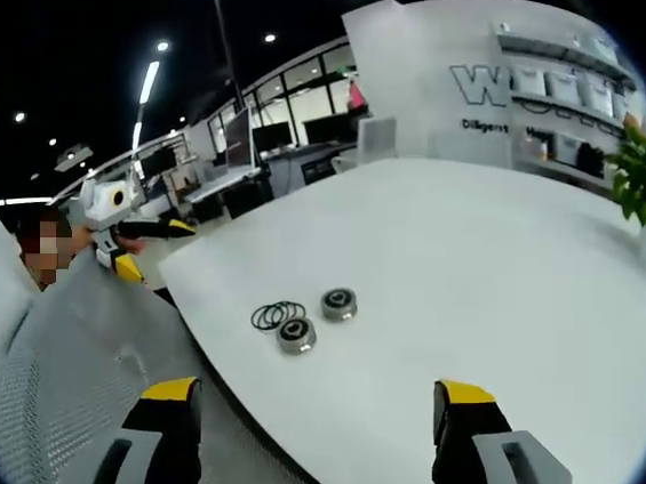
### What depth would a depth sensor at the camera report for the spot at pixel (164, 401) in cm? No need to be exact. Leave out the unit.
7

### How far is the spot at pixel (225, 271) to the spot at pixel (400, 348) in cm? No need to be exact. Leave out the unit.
34

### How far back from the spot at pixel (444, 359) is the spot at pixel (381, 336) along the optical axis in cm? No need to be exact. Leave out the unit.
4

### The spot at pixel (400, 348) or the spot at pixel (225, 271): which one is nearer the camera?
spot at pixel (400, 348)

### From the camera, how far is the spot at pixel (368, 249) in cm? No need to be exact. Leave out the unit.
40

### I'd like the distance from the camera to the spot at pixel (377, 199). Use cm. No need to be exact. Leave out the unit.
62

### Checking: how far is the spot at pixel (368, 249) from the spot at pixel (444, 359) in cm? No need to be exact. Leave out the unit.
23

